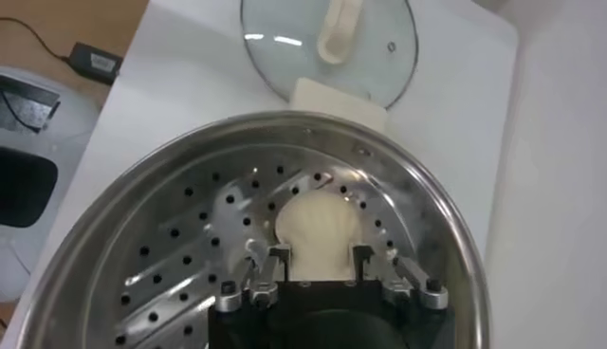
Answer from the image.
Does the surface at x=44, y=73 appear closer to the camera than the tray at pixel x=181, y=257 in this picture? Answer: no
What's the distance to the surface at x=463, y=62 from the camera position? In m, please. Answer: Around 0.538 m.
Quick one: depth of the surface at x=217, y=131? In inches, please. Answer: 8.9 in, roughly.
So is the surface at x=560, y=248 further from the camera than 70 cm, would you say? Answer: no
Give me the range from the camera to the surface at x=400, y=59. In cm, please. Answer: Its depth is about 50.1 cm.
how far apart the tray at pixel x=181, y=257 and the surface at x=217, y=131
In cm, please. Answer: Roughly 10.3 cm in a straight line.
